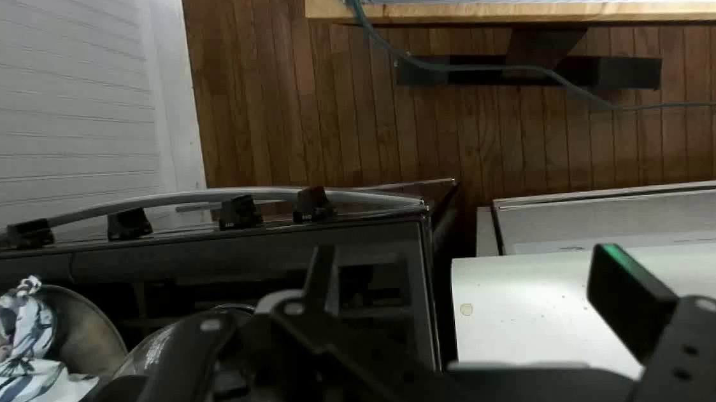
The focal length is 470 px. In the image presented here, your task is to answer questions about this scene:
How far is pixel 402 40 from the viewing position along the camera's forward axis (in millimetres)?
1275

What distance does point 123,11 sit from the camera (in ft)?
3.992

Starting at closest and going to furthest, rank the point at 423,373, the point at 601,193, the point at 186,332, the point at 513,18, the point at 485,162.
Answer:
1. the point at 423,373
2. the point at 186,332
3. the point at 513,18
4. the point at 601,193
5. the point at 485,162

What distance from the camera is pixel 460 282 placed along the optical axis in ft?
1.428

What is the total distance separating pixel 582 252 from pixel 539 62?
757mm

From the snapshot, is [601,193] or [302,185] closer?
[601,193]

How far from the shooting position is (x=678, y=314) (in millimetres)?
110

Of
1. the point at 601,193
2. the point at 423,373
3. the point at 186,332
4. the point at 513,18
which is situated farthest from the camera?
the point at 601,193

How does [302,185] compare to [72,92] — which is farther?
[302,185]

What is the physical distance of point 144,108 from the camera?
1.261m

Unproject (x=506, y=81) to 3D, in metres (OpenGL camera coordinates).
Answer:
(0.399, 0.322, -1.243)

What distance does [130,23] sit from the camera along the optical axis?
1.235 m

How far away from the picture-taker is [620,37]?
120.0 cm

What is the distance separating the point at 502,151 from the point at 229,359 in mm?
1276

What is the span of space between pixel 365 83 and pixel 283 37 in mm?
283

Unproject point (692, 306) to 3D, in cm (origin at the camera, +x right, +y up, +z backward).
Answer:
(8.3, -2.6, -11.3)

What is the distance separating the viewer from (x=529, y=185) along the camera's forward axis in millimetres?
1288

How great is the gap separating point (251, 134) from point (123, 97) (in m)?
0.366

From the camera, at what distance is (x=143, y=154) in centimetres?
123.8

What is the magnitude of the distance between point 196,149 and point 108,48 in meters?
0.374

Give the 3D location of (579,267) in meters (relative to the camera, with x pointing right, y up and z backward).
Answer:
(0.198, -0.060, -0.410)

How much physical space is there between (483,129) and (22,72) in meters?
1.057

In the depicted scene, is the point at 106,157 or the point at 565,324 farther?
the point at 106,157
